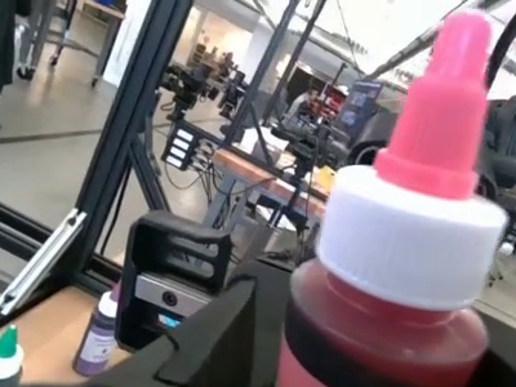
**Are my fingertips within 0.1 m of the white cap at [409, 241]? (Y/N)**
Y.

